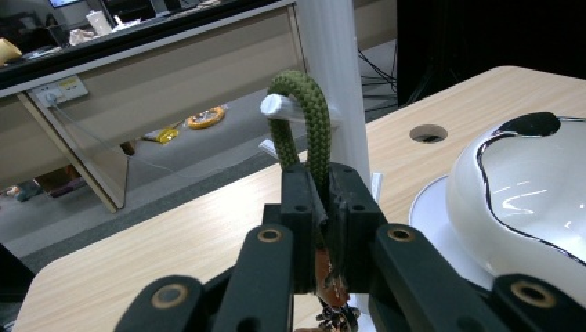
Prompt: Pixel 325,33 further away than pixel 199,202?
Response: no

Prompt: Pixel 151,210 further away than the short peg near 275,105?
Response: yes

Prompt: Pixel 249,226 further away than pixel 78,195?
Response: no

